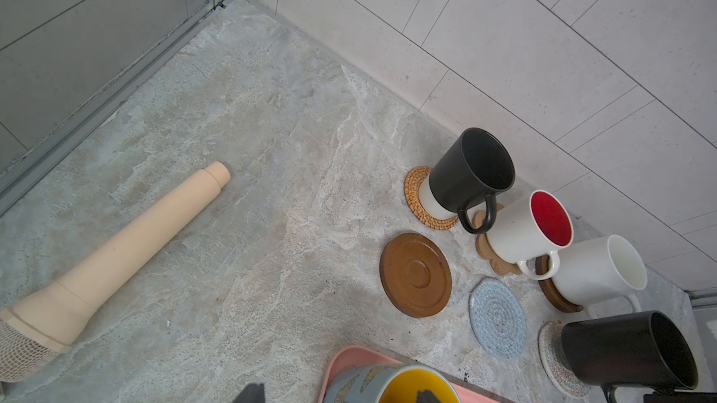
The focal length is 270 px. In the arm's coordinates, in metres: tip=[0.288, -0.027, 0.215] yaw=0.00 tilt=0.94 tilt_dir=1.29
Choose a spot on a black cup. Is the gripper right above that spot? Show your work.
Black cup: at (454, 178)
Where the gripper would land: (261, 382)
Offset right in the image: about 0.208 m
Offset up in the image: about 0.221 m
Image right, in the arm's axes = (cos(yaw), sin(yaw)) = (cos(0.00), sin(0.00)) = (1.000, 0.000)
Image up, in the arm's axes = (-sin(yaw), cos(yaw)) = (0.000, 1.000)
Move = offset right * image right + offset up * image up = 0.208 * (1.000, 0.000) + 0.221 * (0.000, 1.000) = (0.208, 0.221) m
Target = tip + move = (0.288, -0.027) + (0.208, 0.221) = (0.496, 0.194) m
Distance to move = sqrt(0.208^2 + 0.221^2) = 0.303 m
Lined up (within 0.02 m)? 0.303 >= 0.02, so no
